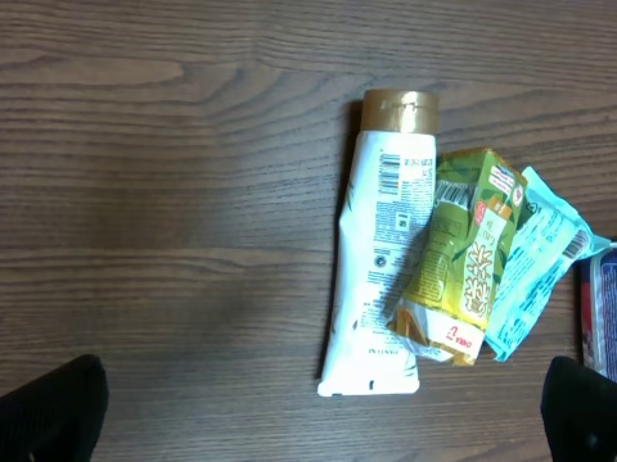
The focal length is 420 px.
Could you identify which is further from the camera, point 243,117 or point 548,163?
point 548,163

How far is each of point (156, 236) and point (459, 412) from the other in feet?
0.870

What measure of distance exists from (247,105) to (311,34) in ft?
0.219

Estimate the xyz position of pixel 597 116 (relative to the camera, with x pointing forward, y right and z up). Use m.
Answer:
(0.322, 0.228, 0.091)

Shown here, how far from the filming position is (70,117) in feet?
0.882

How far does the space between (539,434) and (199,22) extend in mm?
408

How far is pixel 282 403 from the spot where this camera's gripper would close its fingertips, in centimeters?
22.9

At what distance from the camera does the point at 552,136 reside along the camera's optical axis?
1.043 ft

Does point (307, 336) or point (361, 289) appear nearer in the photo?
point (361, 289)

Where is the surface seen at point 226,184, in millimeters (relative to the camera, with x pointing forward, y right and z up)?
(286, -55, 32)

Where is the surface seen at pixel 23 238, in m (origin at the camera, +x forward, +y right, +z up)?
(0.270, -0.183, -0.005)

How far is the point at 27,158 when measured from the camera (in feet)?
0.877

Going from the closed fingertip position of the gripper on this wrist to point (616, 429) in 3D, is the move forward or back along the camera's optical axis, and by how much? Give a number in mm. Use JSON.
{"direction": "back", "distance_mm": 28}

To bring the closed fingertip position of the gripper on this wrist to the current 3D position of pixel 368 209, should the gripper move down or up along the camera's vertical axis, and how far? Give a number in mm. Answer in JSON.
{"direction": "up", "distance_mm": 48}

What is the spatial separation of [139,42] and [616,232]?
387 millimetres

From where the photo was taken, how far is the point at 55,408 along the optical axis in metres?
0.080

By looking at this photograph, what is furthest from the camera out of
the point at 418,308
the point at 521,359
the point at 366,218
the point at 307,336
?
the point at 521,359

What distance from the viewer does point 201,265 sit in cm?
28.8

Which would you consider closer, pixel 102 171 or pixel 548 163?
pixel 102 171

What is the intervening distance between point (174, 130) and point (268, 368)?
0.583 ft

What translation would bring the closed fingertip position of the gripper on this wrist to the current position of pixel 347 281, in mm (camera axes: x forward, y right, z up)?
(187, 25, 0)

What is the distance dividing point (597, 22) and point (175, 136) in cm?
33.0

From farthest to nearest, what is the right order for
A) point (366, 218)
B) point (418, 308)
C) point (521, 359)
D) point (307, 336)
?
point (521, 359) → point (307, 336) → point (366, 218) → point (418, 308)

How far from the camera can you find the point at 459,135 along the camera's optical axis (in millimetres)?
307

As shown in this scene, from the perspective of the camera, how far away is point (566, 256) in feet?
0.954

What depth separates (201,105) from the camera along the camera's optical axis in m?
0.280

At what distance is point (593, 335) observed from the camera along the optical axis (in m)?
0.309
